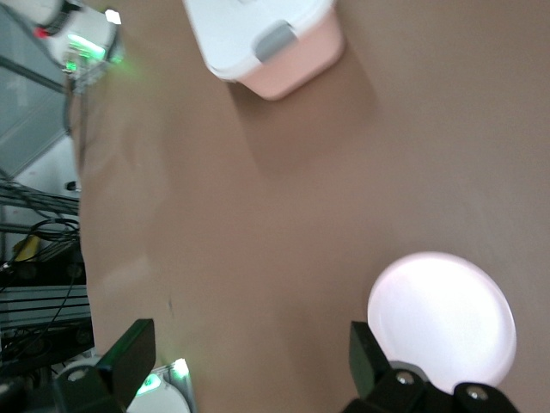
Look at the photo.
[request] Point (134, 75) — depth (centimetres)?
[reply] 89.2
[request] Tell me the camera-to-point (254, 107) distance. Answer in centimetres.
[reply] 68.8
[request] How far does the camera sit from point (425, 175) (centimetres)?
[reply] 51.4
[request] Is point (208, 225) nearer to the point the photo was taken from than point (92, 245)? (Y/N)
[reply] Y
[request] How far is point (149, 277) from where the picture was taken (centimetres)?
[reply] 74.3
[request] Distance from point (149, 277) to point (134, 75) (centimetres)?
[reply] 54.4
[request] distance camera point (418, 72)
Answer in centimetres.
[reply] 54.5
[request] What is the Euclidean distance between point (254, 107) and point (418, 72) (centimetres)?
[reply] 31.5
